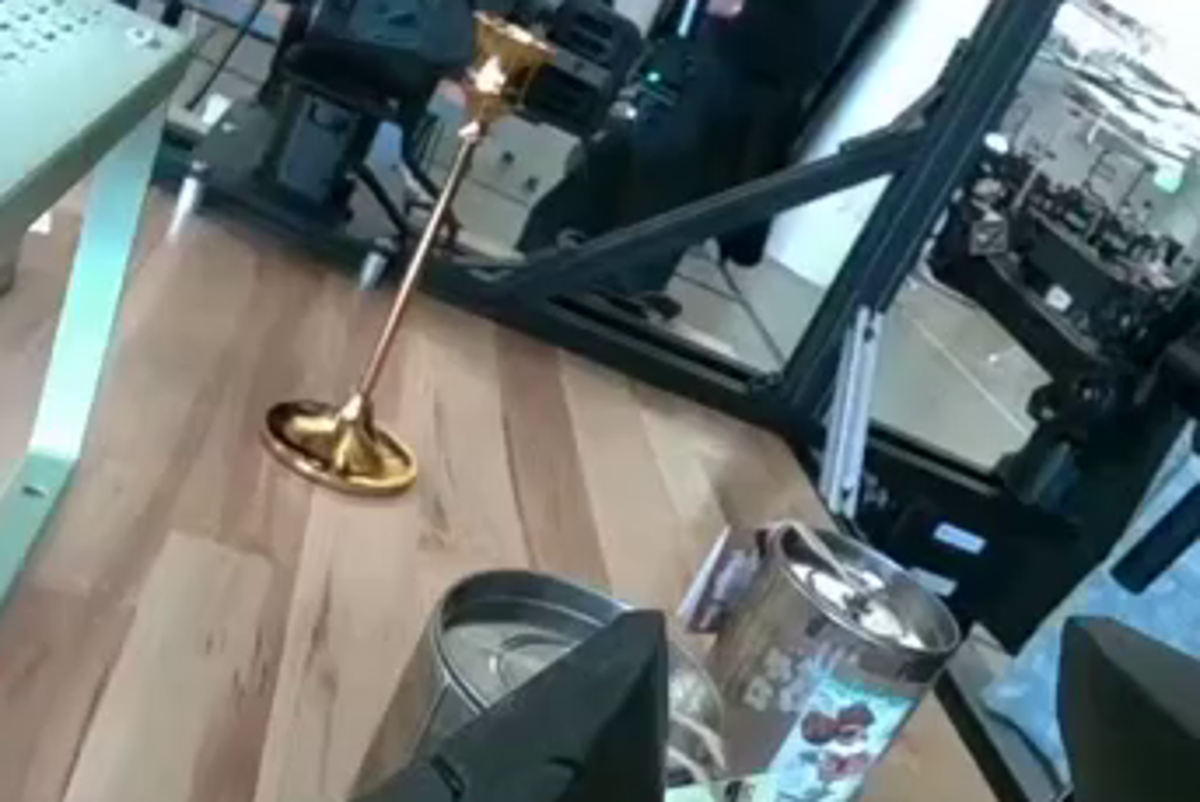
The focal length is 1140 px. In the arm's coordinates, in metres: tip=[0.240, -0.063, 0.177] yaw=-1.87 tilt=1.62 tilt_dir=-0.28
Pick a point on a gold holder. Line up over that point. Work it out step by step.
Gold holder: pixel (327, 439)
Going straight down, the gripper lands: below the picture
Error right in the picture ≈ -0.133 m
Error up in the picture ≈ 0.354 m
Picture right, in the arm's axes = (cos(yaw), sin(yaw)) = (cos(-1.87), sin(-1.87)) = (-0.295, -0.956)
Picture up, in the arm's axes = (-sin(yaw), cos(yaw)) = (0.956, -0.295)
Move = error right × picture right + error up × picture up = -0.133 × (-0.295, -0.956) + 0.354 × (0.956, -0.295) = (0.378, 0.023) m
Goal = tip + move = (0.240, -0.063) + (0.378, 0.023) = (0.618, -0.040) m
Length of the move = √(0.378² + 0.023²) = 0.379 m
Lined up before moving (within 0.02 m)? 0.379 ≥ 0.02, so no
